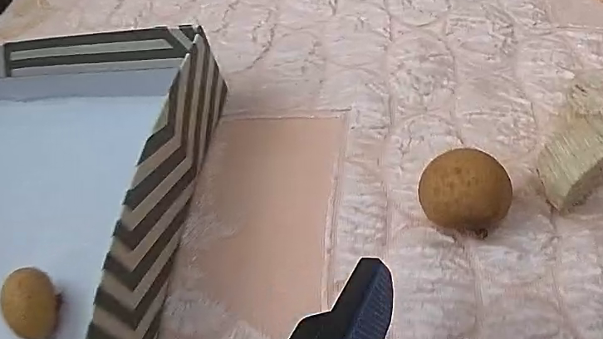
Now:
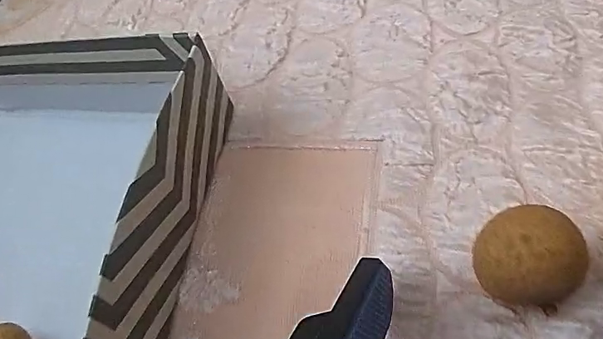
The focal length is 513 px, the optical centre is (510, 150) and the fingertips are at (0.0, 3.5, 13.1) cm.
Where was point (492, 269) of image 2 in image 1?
[432, 196]
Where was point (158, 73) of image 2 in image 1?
[165, 60]
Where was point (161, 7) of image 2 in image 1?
[160, 10]
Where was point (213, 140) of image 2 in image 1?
[211, 113]
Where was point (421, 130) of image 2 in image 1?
[381, 101]
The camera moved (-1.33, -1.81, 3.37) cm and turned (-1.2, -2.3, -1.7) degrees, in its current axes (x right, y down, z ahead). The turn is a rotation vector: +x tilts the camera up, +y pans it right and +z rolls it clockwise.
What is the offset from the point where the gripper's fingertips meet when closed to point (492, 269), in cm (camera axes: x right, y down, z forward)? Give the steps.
Same point in image 1: (432, 196)
Lens distortion: small
With the camera's turn undone = (432, 196) rotated by (1.2, 2.3, 1.7) degrees = (452, 183)
Disparity in y = 183 − 269 = -86 px
Pixels from centre = 183 − 150 = 33 px
Depth = (focal length × move down − pixels from centre × move ahead) / disparity = (513 × (-1.81) − 33 × 3.37) / (-86) = (-928.53 − 111.21) / (-86) = -1039.74 / (-86) = 12.1 cm
Right of the camera = (x − centre x) × depth / focal length = (492 − 510) × 12.1 / 513 = -0.4 cm
Down from the camera = (y − centre y) × depth / focal length = (269 − 150) × 12.1 / 513 = 2.8 cm
Offset = (right, down, depth) − fingertips = (-0.4, 2.8, 12.1) − (0.0, 3.5, 13.1) = (-0.4, -0.7, -1.0) cm
Would the fingertips close on that exact spot? yes
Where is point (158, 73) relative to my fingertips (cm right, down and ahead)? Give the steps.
Same point in image 1: (165, 60)
Lens distortion: too large to triangulate
Depth ≈ 13.9 cm
Right of the camera ≈ -11.7 cm
Down from the camera ≈ -2.5 cm
Offset = (right, down, depth) − fingertips = (-11.7, -2.5, 13.9) − (0.0, 3.5, 13.1) = (-11.7, -6.0, 0.8) cm
Would the fingertips close on that exact spot? no
